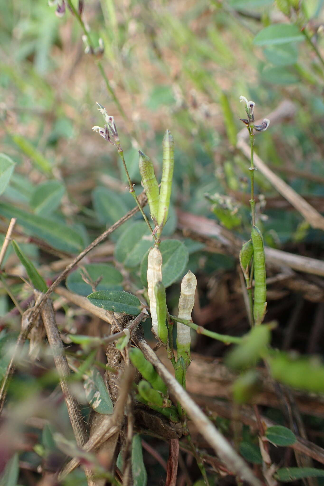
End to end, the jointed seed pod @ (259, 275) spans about 2 cm.
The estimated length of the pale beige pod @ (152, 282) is 2 cm.
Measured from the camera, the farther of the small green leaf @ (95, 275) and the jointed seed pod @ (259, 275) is the small green leaf.
